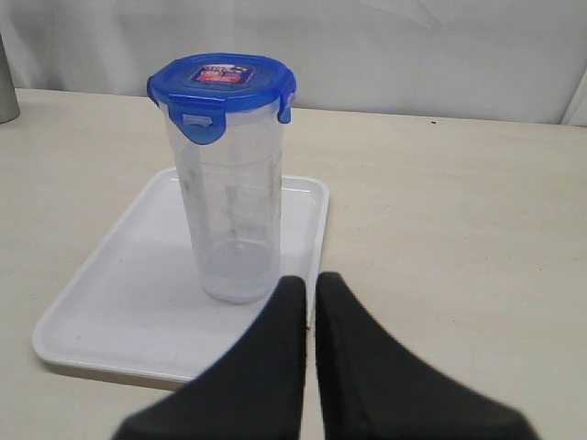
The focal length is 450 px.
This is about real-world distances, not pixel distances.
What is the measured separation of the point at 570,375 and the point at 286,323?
0.313 metres

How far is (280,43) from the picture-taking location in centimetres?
65.6

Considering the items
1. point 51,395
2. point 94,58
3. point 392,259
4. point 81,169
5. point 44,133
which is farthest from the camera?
point 94,58

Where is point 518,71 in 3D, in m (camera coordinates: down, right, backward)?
(-0.179, 0.309, -0.626)

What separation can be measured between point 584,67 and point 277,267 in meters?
0.519

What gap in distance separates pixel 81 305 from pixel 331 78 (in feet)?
1.534

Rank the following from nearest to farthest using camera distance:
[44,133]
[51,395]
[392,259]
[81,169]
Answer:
1. [51,395]
2. [392,259]
3. [81,169]
4. [44,133]

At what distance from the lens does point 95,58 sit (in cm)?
71.9

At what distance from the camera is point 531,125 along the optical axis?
0.656 meters

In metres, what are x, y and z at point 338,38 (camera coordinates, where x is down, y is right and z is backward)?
(-0.230, 0.064, -0.638)

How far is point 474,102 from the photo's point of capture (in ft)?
2.165

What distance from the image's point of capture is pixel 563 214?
47.2 centimetres

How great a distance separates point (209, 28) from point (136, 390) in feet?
1.701

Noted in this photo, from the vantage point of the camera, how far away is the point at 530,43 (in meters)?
0.603

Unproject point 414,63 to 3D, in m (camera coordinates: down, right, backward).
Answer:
(-0.195, 0.171, -0.642)

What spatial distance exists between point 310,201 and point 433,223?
0.128 metres

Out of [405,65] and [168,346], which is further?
[405,65]

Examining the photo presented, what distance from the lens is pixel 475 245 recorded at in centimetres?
43.1

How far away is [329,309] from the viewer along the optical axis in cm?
9.4

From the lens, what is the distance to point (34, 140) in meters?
0.607

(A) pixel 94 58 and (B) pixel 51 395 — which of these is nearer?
(B) pixel 51 395

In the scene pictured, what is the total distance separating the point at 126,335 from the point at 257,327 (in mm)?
290

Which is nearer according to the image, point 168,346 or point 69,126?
point 168,346
